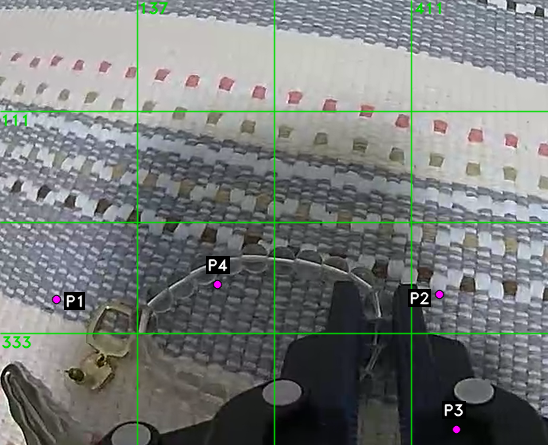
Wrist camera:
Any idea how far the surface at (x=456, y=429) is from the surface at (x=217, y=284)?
The straight-line distance between the surface at (x=456, y=429) and the surface at (x=217, y=284) is 0.081 meters.
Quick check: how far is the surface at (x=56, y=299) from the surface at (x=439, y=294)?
Going straight from the surface at (x=56, y=299) to the surface at (x=439, y=294) covers 0.114 meters.
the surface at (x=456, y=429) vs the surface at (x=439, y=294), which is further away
Measured from the camera, the farther of the surface at (x=456, y=429) and the surface at (x=439, y=294) is the surface at (x=439, y=294).
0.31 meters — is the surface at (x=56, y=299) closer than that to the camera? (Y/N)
Y.
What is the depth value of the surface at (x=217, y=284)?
The camera is separated from the surface at (x=217, y=284) by 0.139 meters.
